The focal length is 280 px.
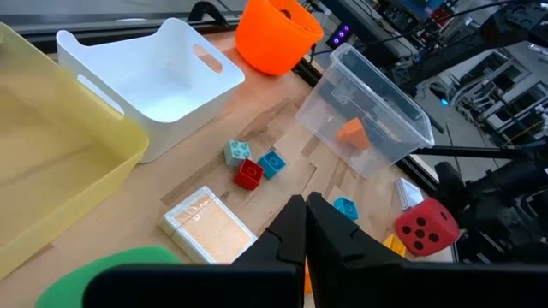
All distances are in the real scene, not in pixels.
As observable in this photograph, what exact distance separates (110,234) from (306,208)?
23.6 centimetres

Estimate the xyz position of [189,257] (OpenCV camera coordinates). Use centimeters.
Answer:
(-8.8, 10.3, 28.1)

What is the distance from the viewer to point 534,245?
2.360 feet

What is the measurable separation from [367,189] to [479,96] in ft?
18.01

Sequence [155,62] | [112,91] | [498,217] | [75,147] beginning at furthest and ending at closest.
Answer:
1. [498,217]
2. [155,62]
3. [75,147]
4. [112,91]

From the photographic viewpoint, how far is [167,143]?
12.51 inches

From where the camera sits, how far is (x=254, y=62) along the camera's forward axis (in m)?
0.60

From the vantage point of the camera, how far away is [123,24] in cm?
42.0

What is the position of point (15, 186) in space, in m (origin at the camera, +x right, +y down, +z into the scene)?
(-0.223, 0.025, 0.235)

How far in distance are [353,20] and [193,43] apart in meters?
0.92

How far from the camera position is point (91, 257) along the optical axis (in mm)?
236

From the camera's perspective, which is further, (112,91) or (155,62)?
(155,62)

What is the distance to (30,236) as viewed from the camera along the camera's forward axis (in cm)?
18.5

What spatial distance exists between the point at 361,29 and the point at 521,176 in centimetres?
85.2

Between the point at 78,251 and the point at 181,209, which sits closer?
the point at 78,251

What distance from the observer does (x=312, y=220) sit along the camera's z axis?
8.4 centimetres

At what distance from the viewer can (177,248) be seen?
28.1 centimetres

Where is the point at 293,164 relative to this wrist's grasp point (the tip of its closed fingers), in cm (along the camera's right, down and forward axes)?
(1.9, -0.6, 37.3)

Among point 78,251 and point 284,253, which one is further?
point 78,251

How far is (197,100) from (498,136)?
5.86 m

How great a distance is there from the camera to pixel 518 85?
4.45 m

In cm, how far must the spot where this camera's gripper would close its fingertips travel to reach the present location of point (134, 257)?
13.8

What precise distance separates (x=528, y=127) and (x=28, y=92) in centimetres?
607.7

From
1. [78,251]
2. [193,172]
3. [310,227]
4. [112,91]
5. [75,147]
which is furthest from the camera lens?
[193,172]

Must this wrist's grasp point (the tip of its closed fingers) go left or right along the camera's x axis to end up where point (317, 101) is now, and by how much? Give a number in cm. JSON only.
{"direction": "right", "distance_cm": 7.1}

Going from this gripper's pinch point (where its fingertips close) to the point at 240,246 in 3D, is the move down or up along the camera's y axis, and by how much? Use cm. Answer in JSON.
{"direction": "down", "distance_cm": 7.9}

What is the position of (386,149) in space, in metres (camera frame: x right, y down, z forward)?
(0.212, -0.015, 0.532)
